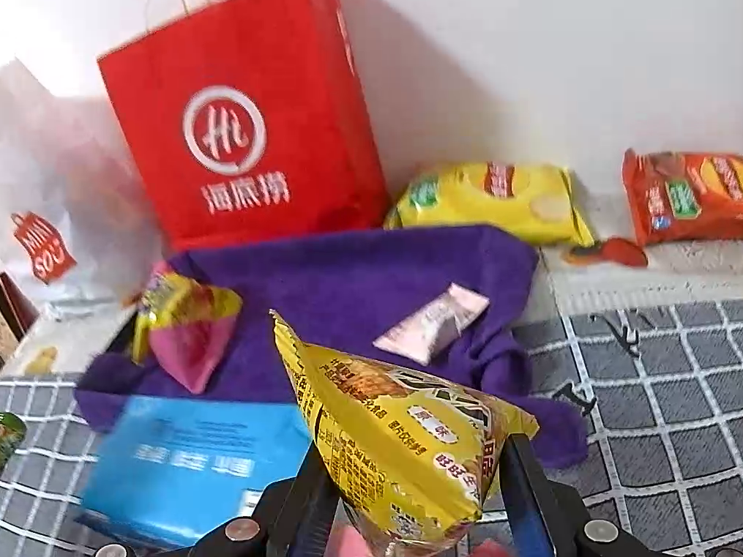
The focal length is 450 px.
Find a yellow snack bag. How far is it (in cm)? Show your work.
Location: (528, 203)
Endpoints: (399, 199), (575, 206)
Apparent size = sqrt((575 - 399)^2 + (206 - 199)^2) = 176 px
Real size ≈ 16.4 cm
Distance from the camera = focal length * real size / apparent size = 450 * 16.4 / 176 = 41.9 cm
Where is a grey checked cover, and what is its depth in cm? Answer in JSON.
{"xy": [675, 388], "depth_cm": 25.8}
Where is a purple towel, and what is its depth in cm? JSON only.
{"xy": [341, 289], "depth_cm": 38.3}
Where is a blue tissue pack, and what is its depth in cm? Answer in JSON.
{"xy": [178, 467], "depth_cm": 19.6}
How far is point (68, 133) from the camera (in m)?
0.33
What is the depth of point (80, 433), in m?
0.29
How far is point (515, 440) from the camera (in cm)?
10.9
